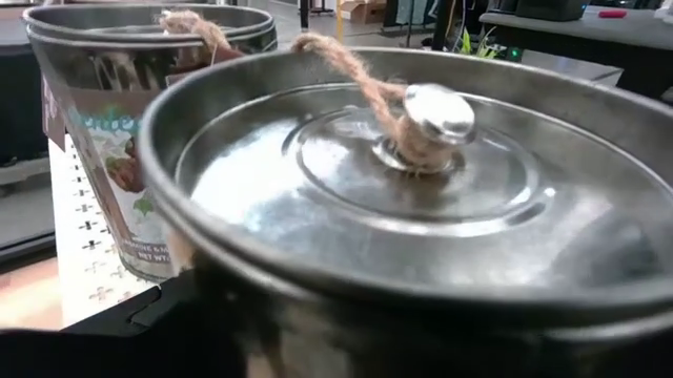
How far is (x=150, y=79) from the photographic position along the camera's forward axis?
0.09 m

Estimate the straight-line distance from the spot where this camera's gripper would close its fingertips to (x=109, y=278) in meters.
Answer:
0.10

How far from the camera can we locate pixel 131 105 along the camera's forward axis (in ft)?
0.31

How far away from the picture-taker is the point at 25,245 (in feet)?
1.03

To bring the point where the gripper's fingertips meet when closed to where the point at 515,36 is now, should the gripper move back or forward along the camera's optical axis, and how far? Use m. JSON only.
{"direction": "forward", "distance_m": 0.715}

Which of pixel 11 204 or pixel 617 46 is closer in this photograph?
pixel 617 46

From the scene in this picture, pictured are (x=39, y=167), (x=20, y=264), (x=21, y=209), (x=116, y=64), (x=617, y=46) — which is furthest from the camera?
(x=39, y=167)

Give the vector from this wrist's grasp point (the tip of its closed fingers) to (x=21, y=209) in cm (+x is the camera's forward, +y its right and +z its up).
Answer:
(164.4, -166.4, -7.0)

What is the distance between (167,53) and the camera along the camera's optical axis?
0.09 metres

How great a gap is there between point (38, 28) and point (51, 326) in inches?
10.70

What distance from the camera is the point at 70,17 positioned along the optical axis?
0.12 metres

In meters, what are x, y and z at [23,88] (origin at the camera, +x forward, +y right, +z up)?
(1.783, -1.669, 0.549)

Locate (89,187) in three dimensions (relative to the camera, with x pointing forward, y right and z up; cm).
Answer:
(18.6, -13.8, 0.3)

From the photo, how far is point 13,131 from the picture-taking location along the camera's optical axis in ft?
6.02

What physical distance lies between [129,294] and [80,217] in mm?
64

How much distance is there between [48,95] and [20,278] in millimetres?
255

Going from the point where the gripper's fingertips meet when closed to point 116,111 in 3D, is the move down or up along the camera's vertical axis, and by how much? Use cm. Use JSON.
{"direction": "up", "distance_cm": 4.2}

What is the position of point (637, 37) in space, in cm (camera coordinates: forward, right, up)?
(66.6, 59.0, 30.7)

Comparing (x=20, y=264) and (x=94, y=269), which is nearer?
(x=94, y=269)

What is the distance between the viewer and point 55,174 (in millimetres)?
194

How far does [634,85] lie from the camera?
0.67 m

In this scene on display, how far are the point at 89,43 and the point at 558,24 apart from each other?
3.210ft

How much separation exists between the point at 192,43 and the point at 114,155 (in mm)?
42

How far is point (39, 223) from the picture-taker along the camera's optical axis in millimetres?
1669

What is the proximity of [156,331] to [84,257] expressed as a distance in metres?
0.11

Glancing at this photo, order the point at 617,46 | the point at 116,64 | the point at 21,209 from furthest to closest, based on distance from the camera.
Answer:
1. the point at 21,209
2. the point at 617,46
3. the point at 116,64
